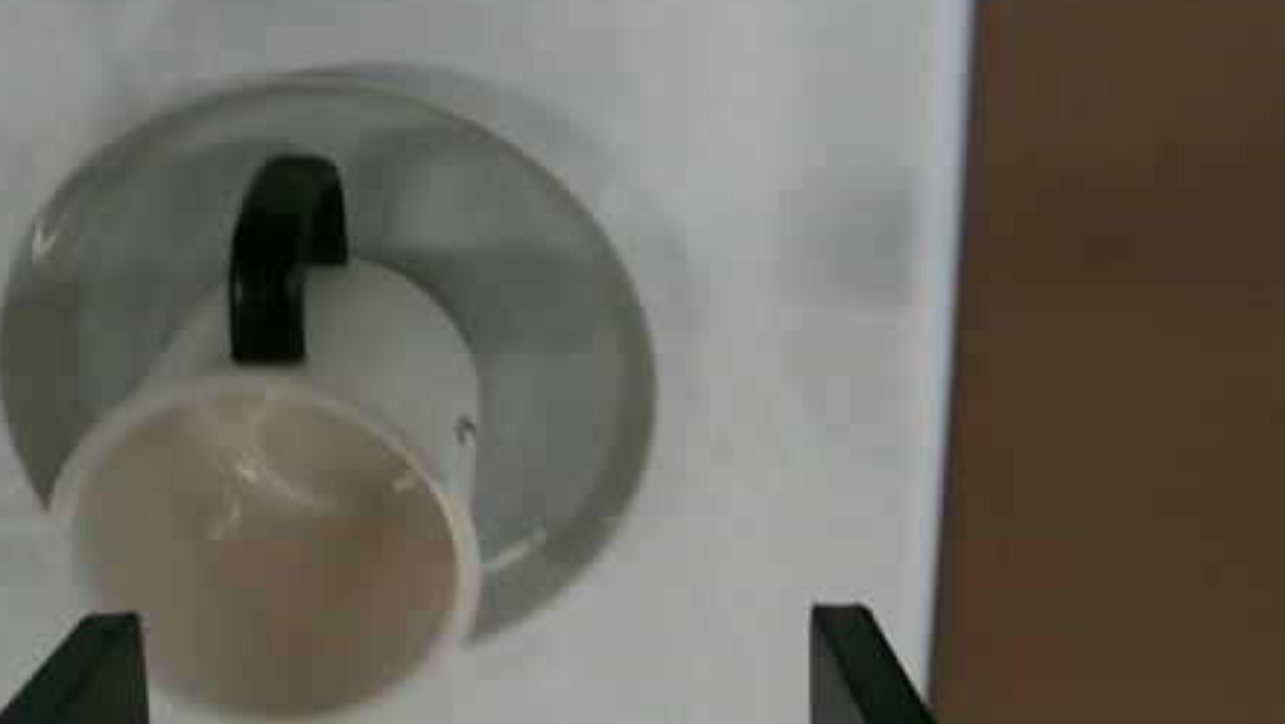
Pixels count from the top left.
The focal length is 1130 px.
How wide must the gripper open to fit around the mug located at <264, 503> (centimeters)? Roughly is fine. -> 9 cm.
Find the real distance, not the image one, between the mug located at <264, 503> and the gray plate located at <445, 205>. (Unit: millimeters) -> 104 mm.
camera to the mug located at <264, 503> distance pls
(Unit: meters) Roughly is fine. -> 0.32 m.
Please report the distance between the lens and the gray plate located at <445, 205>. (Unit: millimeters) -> 297 mm.
